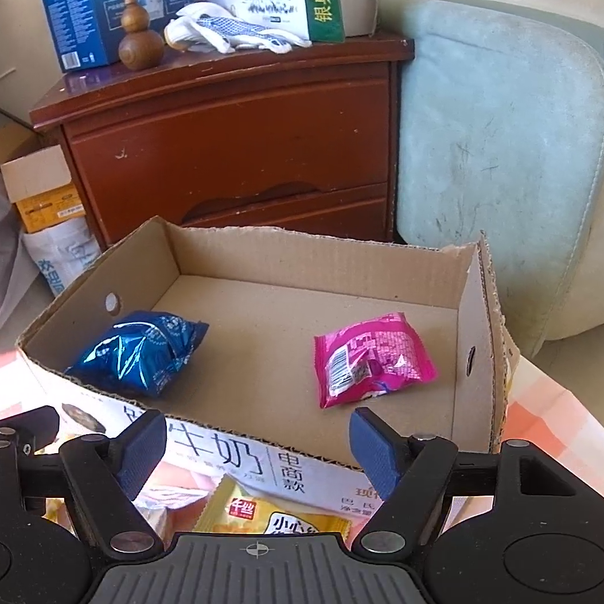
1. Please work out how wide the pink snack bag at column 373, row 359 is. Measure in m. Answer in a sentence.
Edge to edge, the pink snack bag at column 373, row 359 spans 0.050 m.
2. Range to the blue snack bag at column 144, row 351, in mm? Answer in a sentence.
Along the camera's viewing axis, the blue snack bag at column 144, row 351 is 262 mm out.
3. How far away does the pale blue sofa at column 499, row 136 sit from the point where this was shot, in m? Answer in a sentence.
The camera is separated from the pale blue sofa at column 499, row 136 by 0.361 m.
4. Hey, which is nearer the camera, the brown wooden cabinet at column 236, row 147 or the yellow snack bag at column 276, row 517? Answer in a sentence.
Depth-wise, of the brown wooden cabinet at column 236, row 147 and the yellow snack bag at column 276, row 517, the nearer is the yellow snack bag.
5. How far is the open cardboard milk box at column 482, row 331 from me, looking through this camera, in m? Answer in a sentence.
The z-distance from the camera to the open cardboard milk box at column 482, row 331 is 0.232 m.
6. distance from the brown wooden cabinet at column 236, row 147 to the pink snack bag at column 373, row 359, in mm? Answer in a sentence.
The distance of the brown wooden cabinet at column 236, row 147 from the pink snack bag at column 373, row 359 is about 369 mm.
